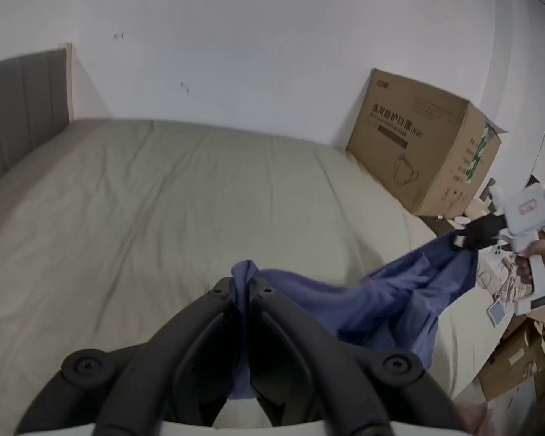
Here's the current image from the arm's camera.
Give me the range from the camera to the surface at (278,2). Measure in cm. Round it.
I'd estimate 61 cm.

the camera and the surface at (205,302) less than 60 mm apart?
No.

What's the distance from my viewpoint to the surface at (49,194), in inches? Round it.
Roughly 13 in.

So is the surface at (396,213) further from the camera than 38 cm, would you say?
Yes.

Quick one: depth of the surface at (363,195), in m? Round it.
Close to 0.76 m.

